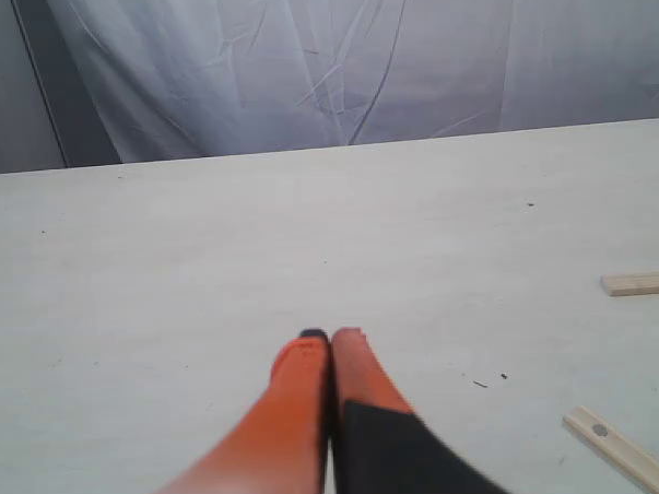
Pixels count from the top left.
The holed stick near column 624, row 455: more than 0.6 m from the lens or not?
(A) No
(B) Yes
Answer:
(A) No
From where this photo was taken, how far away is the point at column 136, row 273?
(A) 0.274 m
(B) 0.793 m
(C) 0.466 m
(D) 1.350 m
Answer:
(C) 0.466 m
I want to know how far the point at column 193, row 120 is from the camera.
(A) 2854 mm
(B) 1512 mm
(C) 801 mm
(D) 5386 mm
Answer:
(C) 801 mm
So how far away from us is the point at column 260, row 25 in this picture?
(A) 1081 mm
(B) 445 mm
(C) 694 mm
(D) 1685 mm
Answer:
(C) 694 mm
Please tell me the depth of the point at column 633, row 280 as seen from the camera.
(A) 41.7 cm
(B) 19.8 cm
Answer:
(A) 41.7 cm
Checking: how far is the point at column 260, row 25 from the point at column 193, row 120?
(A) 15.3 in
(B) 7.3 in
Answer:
(B) 7.3 in
